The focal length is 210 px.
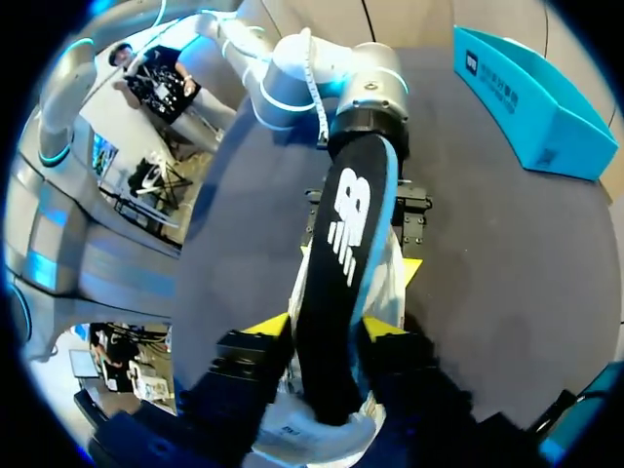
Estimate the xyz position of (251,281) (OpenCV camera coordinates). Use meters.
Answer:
(-0.106, 0.059, 0.274)

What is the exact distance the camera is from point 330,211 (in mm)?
122

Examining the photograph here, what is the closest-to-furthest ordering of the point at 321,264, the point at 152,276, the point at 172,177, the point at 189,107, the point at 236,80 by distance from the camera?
1. the point at 321,264
2. the point at 152,276
3. the point at 189,107
4. the point at 236,80
5. the point at 172,177

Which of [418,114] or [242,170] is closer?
[418,114]

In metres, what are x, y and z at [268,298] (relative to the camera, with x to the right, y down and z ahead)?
(-0.075, 0.078, 0.257)

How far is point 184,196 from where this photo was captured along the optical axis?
5.938ft

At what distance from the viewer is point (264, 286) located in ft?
0.870

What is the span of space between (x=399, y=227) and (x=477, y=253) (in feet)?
0.354

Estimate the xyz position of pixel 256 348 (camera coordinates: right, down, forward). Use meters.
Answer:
(-0.031, 0.049, 0.080)

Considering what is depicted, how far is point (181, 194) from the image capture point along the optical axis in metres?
1.859

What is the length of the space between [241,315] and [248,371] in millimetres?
219

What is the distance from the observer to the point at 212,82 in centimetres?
111.9

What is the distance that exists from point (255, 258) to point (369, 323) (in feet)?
0.726

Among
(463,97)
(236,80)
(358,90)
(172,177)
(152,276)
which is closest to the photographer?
(358,90)

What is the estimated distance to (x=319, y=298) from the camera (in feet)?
0.378

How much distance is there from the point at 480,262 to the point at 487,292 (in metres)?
0.038

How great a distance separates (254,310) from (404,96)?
35.3cm

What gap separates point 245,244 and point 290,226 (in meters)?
0.079

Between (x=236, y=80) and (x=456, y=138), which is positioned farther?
(x=236, y=80)

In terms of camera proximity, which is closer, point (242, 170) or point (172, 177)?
point (242, 170)

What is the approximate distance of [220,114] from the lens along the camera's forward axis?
1.237 m

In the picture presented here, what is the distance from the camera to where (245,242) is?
302mm

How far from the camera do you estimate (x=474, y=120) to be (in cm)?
25.3
